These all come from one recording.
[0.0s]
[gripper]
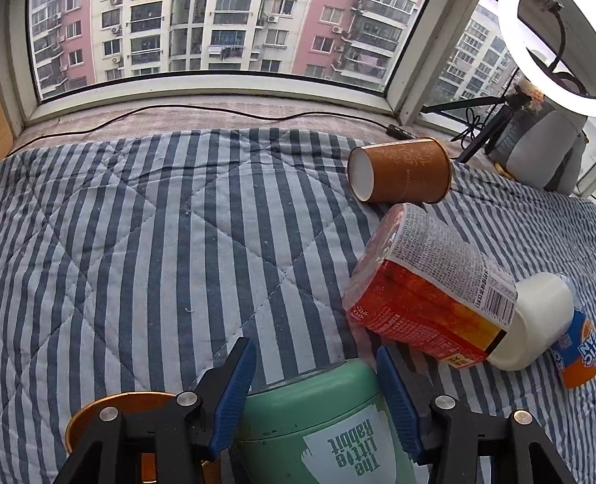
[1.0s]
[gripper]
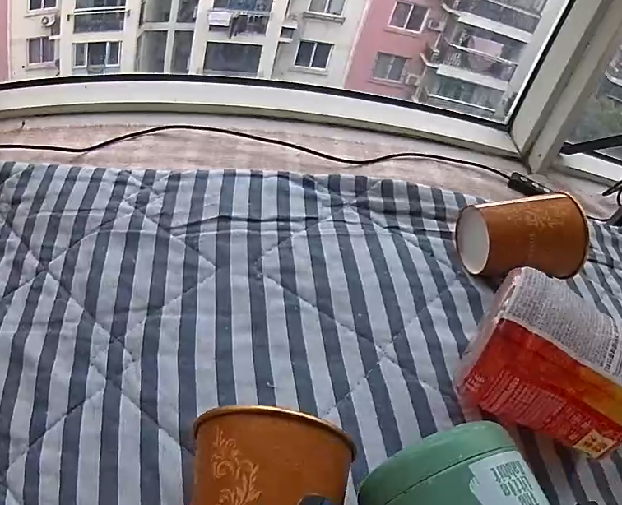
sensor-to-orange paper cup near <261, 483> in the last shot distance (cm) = 16.9
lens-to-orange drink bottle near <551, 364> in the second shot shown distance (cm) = 22.6
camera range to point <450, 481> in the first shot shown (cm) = 3.7
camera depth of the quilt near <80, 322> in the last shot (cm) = 28.5
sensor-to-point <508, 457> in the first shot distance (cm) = 4.2
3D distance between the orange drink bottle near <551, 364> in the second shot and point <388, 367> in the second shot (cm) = 10.0
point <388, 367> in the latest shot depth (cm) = 29.4
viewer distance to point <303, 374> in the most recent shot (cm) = 28.3
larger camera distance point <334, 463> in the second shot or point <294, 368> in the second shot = point <294, 368> in the second shot
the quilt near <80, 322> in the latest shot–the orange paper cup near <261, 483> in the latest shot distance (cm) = 17.5
